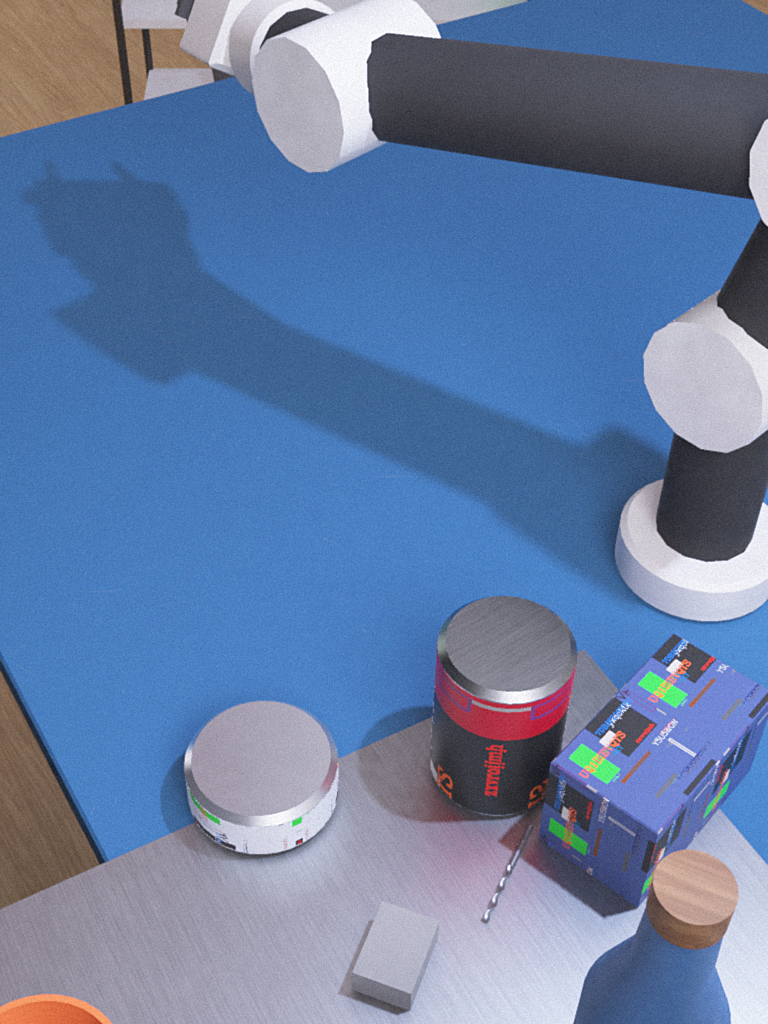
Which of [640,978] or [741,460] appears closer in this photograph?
[640,978]

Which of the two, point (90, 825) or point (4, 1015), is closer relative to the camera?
point (4, 1015)

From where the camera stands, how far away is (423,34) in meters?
0.819

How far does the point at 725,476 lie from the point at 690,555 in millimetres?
72

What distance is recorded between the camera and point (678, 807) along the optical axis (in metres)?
0.698

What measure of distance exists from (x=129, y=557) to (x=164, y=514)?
4.5 cm

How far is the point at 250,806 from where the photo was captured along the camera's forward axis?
738 mm

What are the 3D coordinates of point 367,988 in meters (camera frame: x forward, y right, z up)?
(0.695, -0.008, -0.240)

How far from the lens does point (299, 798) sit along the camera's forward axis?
0.743 metres

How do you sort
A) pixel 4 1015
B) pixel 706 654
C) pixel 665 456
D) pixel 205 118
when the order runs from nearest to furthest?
pixel 4 1015 < pixel 706 654 < pixel 665 456 < pixel 205 118

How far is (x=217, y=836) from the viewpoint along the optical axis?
2.469 feet

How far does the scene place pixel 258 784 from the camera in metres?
0.749

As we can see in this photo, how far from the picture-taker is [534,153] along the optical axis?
75.6 centimetres

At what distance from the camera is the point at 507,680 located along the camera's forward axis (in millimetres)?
707

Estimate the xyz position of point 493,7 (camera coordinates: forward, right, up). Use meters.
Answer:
(2.322, 0.184, 0.849)

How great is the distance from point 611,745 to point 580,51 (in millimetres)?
956

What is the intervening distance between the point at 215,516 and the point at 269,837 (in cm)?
27.4
